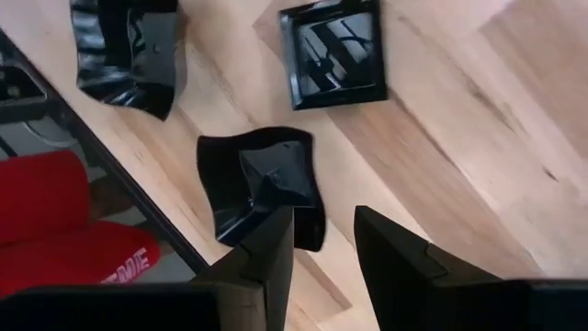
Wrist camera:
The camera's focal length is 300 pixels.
The side offset from the fingertips to the small square plate seen at [334, 52] works out to 1.2 cm right.
Distance from the fingertips to the wavy-rimmed plate seen at [260, 188]: 11.1 cm.
The depth of the small square plate seen at [334, 52] is 19.3 cm.
